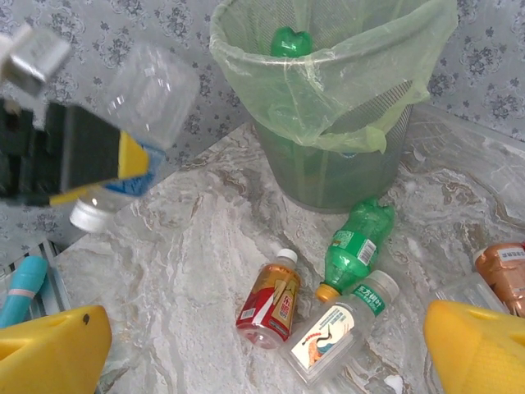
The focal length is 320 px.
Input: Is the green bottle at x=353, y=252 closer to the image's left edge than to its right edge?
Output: no
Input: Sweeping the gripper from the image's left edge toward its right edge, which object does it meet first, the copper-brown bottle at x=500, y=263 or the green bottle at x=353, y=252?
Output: the green bottle
